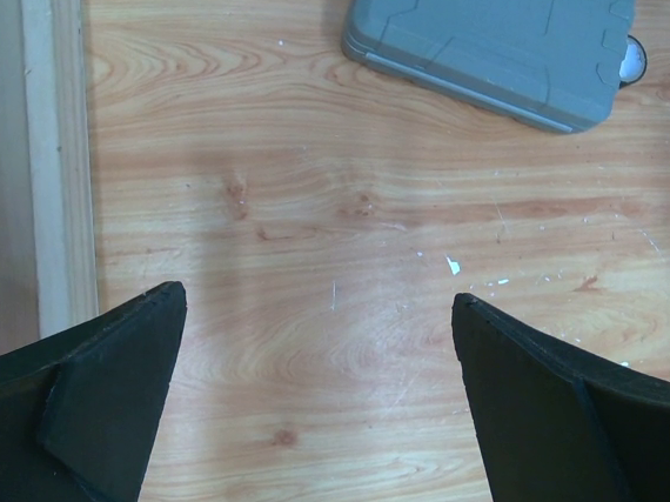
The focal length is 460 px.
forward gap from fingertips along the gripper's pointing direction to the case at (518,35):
22.8 centimetres
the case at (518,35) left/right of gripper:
right
